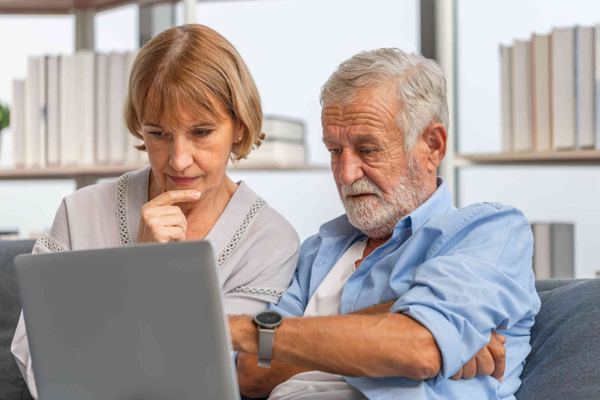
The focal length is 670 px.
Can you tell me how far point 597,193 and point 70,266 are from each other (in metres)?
2.05

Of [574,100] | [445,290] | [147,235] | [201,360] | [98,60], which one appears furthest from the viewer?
[98,60]

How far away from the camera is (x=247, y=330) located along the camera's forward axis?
3.36 feet

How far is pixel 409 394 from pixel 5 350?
1.00 meters

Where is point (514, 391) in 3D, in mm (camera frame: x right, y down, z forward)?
(400, 357, 1250)

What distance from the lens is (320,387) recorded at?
1192mm

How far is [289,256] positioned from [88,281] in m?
0.61

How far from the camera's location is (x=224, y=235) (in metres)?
1.43

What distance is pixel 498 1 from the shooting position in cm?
248

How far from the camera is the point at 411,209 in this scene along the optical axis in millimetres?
1377

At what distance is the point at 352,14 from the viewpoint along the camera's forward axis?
2732 mm

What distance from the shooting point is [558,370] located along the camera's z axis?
3.91ft

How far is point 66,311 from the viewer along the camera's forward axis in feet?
3.05

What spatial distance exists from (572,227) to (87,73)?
176cm

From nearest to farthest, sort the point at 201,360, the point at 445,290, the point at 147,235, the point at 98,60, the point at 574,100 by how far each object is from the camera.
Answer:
the point at 201,360 → the point at 445,290 → the point at 147,235 → the point at 574,100 → the point at 98,60

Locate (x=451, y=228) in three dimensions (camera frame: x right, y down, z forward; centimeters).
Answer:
(27, 5, 120)

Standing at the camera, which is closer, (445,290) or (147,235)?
(445,290)

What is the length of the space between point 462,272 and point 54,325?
2.06ft

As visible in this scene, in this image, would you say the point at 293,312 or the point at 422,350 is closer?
the point at 422,350

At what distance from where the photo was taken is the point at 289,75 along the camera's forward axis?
9.17 feet

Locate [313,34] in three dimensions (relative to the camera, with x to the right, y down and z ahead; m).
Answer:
(0.06, -0.68, 2.77)

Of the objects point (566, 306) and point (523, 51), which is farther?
point (523, 51)

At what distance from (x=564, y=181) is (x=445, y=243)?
146 centimetres
